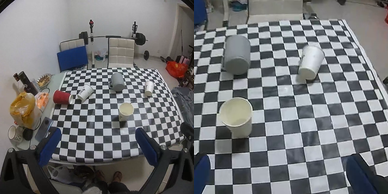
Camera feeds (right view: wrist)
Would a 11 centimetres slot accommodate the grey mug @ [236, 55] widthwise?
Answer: Yes.
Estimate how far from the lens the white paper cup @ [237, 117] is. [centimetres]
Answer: It's roughly 42.5 centimetres from the lens.
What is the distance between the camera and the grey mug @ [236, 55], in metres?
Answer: 0.536 metres or so.
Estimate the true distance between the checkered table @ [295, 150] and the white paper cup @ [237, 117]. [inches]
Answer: 6.4 inches or so.
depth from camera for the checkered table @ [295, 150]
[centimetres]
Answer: It's roughly 46.2 centimetres from the lens.
